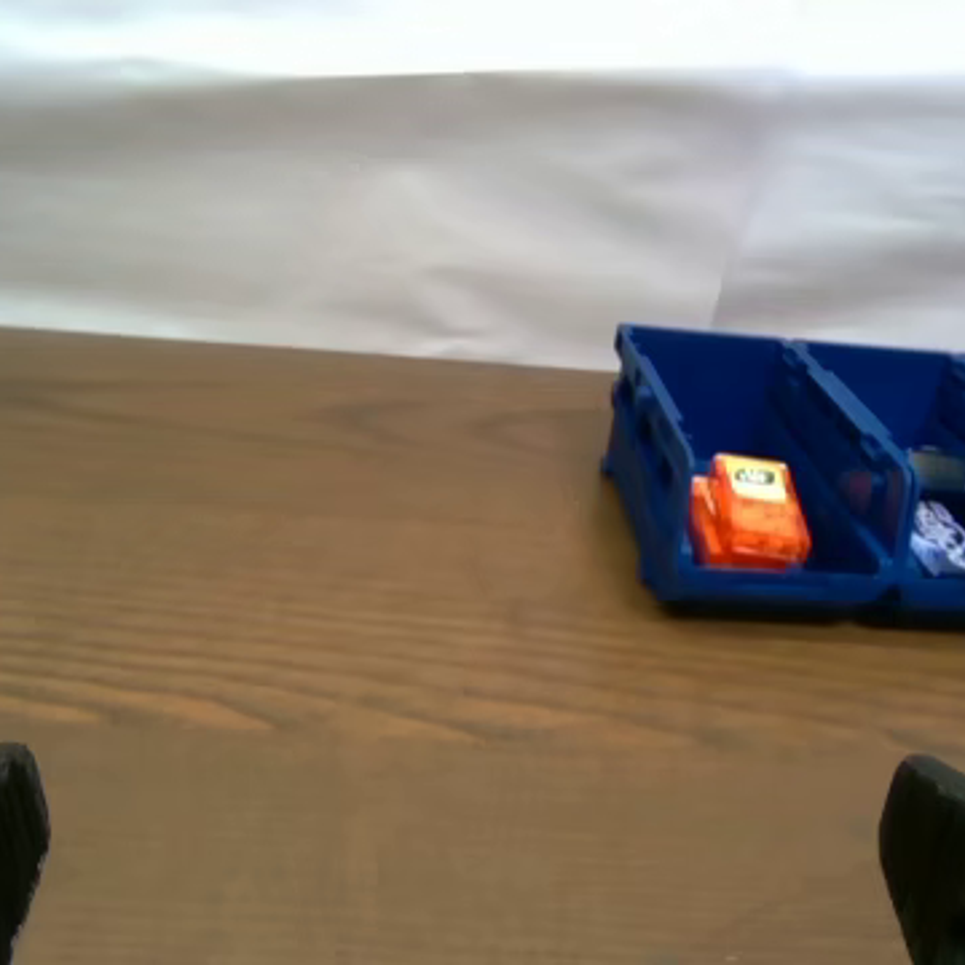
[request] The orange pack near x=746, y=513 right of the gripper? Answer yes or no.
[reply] Yes.
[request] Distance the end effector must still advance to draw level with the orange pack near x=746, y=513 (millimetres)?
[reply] Roughly 284mm ahead of the tips.
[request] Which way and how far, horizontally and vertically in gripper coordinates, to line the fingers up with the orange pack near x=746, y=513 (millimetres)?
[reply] Go 118mm to the right and 113mm down.
